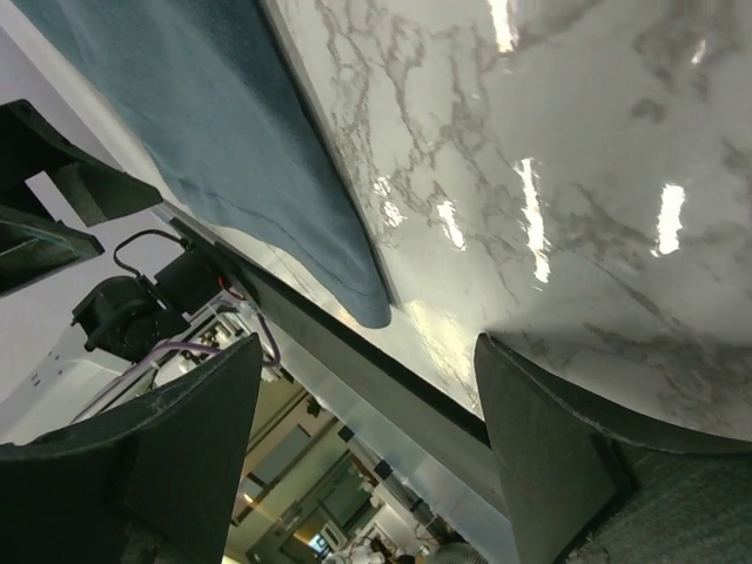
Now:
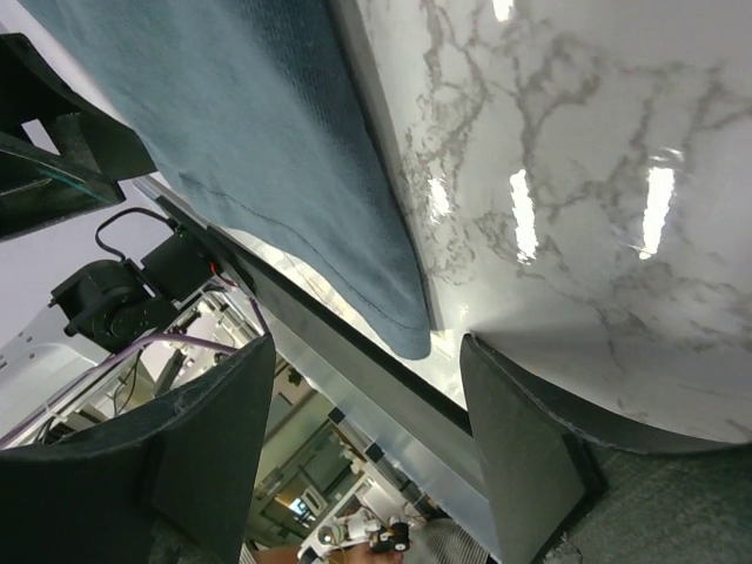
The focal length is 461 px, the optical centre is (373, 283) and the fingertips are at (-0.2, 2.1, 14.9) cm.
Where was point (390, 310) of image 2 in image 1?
[348, 279]
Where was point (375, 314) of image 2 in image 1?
[339, 286]
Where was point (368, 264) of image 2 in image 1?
[329, 240]
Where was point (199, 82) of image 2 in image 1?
[186, 92]
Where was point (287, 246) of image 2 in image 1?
[270, 238]
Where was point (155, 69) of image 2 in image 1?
[152, 84]
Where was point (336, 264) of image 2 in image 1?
[307, 246]
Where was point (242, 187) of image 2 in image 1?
[229, 185]
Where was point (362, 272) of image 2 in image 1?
[325, 248]
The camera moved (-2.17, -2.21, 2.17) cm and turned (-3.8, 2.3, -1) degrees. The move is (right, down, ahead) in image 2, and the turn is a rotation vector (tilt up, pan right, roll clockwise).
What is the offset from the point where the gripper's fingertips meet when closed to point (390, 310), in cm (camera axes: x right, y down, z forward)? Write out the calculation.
In image 1: (348, 279)
Lens distortion: small
With the camera's turn undone = (348, 279) rotated by (3.8, -2.3, 1) degrees = (330, 248)
Parallax in y = 248 − 310 = -62 px
Pixels from centre = 248 − 283 = -35 px
Depth = (focal length × move down − pixels from centre × move ahead) / parallax = (461 × (-2.21) − (-35) × 2.17) / (-62) = (-1018.81 − (-75.95)) / (-62) = -942.86 / (-62) = 15.2 cm
Right of the camera = (x − centre x) × depth / focal length = (390 − 373) × 15.2 / 461 = 0.6 cm
Down from the camera = (y − centre y) × depth / focal length = (310 − 283) × 15.2 / 461 = 0.9 cm
From the fingertips = (right, down, depth) − fingertips = (0.6, 0.9, 15.2) − (-0.2, 2.1, 14.9) = (0.8, -1.2, 0.3) cm
If I closed now, would that point be between the fingertips? maybe
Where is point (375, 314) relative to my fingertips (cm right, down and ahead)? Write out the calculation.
In image 1: (339, 286)
Lens distortion: small
With the camera's turn undone = (339, 286) rotated by (3.8, -2.3, 1) degrees = (320, 255)
Parallax in y = 255 − 314 = -59 px
Pixels from centre = 255 − 283 = -28 px
Depth = (focal length × move down − pixels from centre × move ahead) / parallax = (461 × (-2.21) − (-28) × 2.17) / (-59) = (-1018.81 − (-60.76)) / (-59) = -958.05 / (-59) = 16.2 cm
Right of the camera = (x − centre x) × depth / focal length = (375 − 373) × 16.2 / 461 = 0.1 cm
Down from the camera = (y − centre y) × depth / focal length = (314 − 283) × 16.2 / 461 = 1.1 cm
From the fingertips = (right, down, depth) − fingertips = (0.1, 1.1, 16.2) − (-0.2, 2.1, 14.9) = (0.3, -1.0, 1.3) cm
If I closed now, would that point be between the fingertips? no
